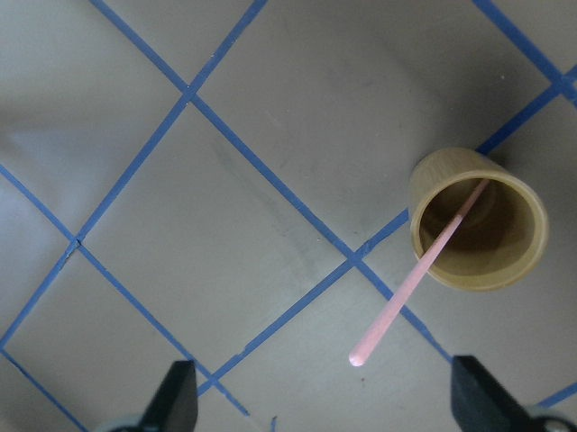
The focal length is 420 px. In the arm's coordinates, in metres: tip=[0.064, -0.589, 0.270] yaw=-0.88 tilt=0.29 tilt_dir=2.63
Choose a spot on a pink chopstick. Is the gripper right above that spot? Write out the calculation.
Pink chopstick: pixel (361, 351)
Where the gripper would land: (375, 222)
Offset right in the image ~ 0.009 m, after correcting for the viewing angle (in raw pixels, the point is left of the landing spot)
Offset up in the image ~ -0.023 m
Image right, in the arm's axes = (cos(yaw), sin(yaw)) = (cos(-0.88), sin(-0.88)) = (0.637, -0.771)
Image up, in the arm's axes = (-sin(yaw), cos(yaw)) = (0.771, 0.637)
Move = offset right * image right + offset up * image up = 0.009 * (0.637, -0.771) + (-0.023) * (0.771, 0.637) = (-0.012, -0.022) m
New position = tip + move = (0.064, -0.589) + (-0.012, -0.022) = (0.052, -0.611) m
Length of the move = sqrt((-0.012)**2 + (-0.022)**2) = 0.025 m
Lined up (within 0.02 m)? 0.025 >= 0.02, so no
